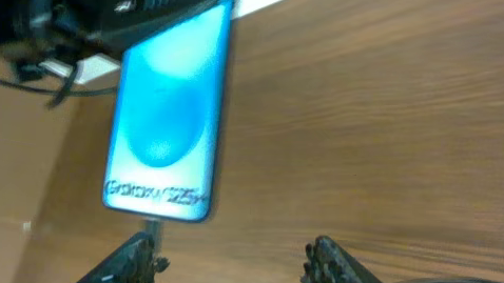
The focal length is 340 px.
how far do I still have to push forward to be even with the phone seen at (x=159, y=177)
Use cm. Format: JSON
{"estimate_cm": 9.0}
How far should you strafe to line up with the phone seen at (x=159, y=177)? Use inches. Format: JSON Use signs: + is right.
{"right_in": -1.7}
